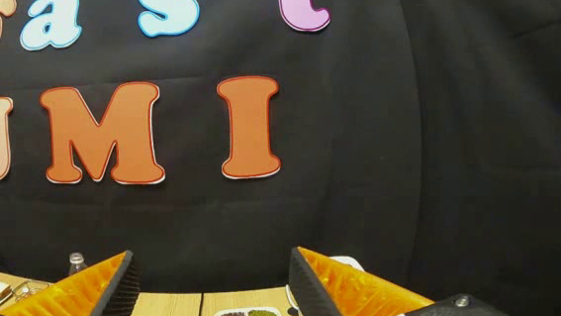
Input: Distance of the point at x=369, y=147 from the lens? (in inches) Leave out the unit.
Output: 34.5
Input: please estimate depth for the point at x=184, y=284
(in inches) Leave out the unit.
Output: 31.8
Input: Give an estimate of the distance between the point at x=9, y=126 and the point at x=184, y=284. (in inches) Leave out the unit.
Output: 28.7
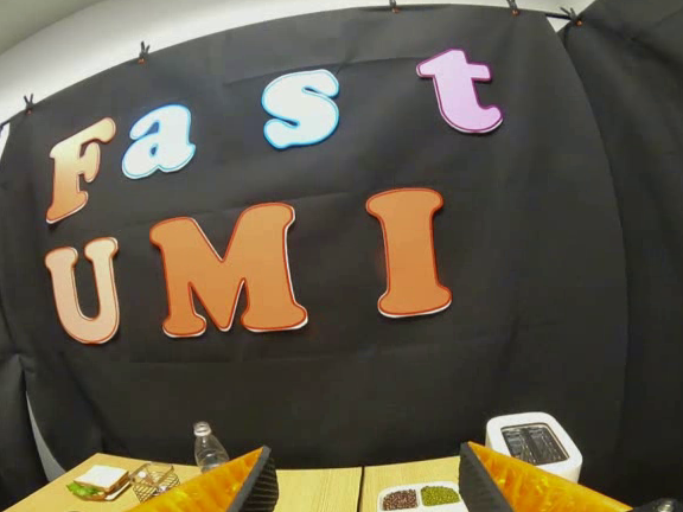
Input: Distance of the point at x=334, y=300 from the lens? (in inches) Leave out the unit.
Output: 30.1
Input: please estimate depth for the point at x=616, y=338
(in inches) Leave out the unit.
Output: 27.5
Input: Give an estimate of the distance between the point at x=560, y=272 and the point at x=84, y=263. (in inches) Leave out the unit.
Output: 45.2
